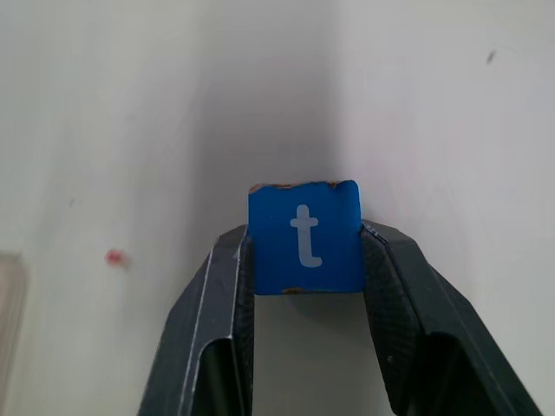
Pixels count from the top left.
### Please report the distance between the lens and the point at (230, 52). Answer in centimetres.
~13.0 centimetres

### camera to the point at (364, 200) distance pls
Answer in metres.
~0.110 metres

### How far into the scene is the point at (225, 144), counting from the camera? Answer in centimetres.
~12.2 centimetres

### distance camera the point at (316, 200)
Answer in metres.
~0.097 metres

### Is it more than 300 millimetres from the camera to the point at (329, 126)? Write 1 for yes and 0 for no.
0

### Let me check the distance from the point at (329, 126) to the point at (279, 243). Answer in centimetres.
~4.8 centimetres

